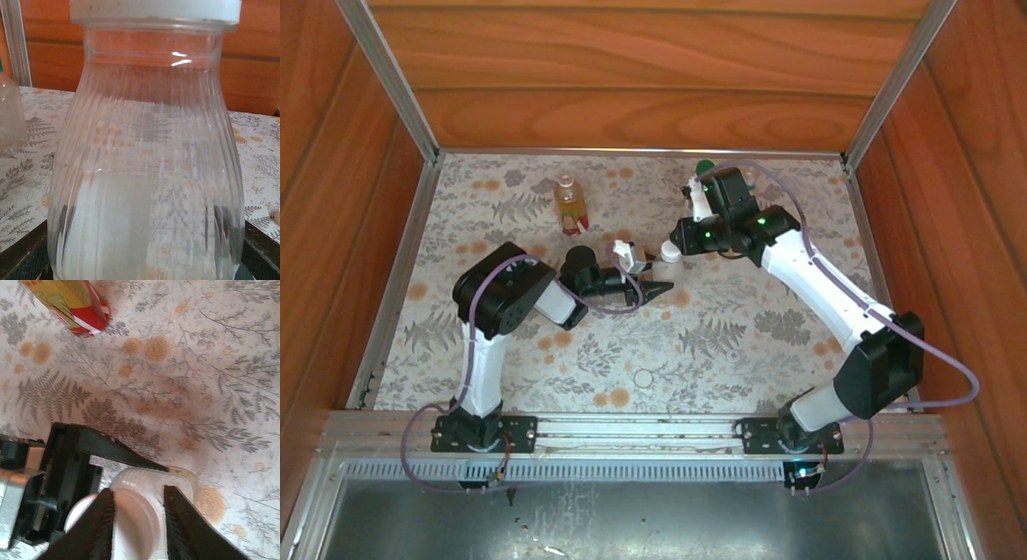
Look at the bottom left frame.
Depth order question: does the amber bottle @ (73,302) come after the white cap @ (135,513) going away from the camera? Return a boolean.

true

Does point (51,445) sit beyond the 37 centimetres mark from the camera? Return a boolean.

false

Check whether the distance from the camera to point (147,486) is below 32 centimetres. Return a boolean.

true

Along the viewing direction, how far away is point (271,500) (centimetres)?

The depth is 25.3 centimetres.

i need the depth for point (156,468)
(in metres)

It's roughly 0.181 metres from the lens.

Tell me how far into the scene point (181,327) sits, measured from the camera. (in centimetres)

The depth is 32.3 centimetres.

